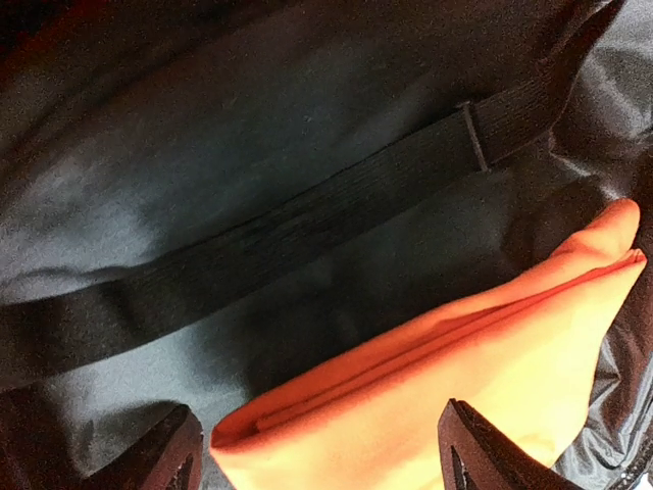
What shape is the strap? A long, flat, narrow band
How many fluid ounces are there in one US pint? 16 fluid ounces
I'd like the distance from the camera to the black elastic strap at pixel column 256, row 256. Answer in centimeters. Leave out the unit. 11.9
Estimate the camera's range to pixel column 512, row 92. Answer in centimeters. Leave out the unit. 10.4
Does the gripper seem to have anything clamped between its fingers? No, the fingers look wide open
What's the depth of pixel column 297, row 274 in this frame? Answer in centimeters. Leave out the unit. 12.7
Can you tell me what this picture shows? A folded piece of orange fabric lies on shiny black material with a dark strap running across it, and two dark gripper fingers show at the bottom edge.
